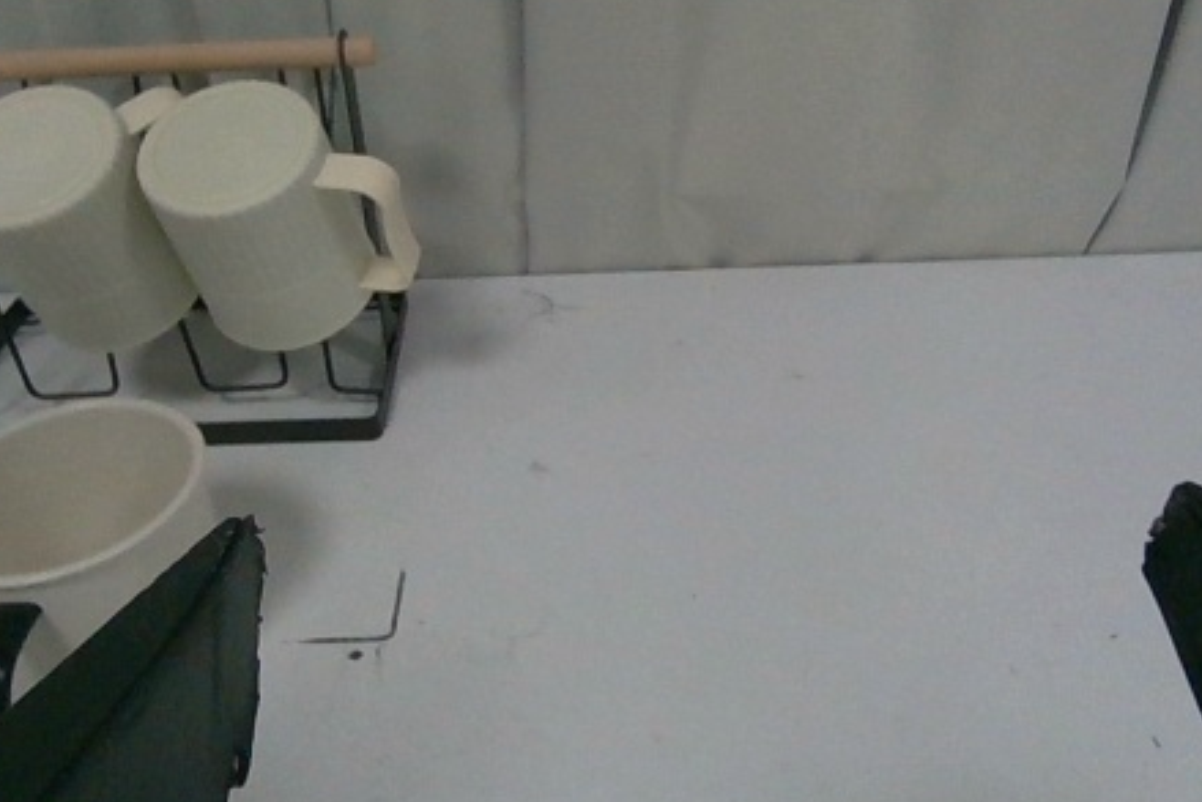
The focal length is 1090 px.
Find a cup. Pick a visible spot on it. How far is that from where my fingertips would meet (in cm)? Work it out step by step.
Where the fingertips would meet: at (659, 523), depth ≈ 10.0 cm
Cup: at (247, 184), depth ≈ 42.2 cm
Ahead = object depth - fingertip depth = 42.2 - 10.0 = 32.2 cm
Right of the fingertips ≈ -13.4 cm
Down from the fingertips ≈ -5.9 cm
Straight-line distance = √(ahead² + right² + down²) = √(32.2² + (-13.4)² + (-5.9)²) = 35.4 cm
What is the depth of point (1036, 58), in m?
0.562
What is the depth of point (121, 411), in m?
0.402
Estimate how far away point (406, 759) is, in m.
0.376
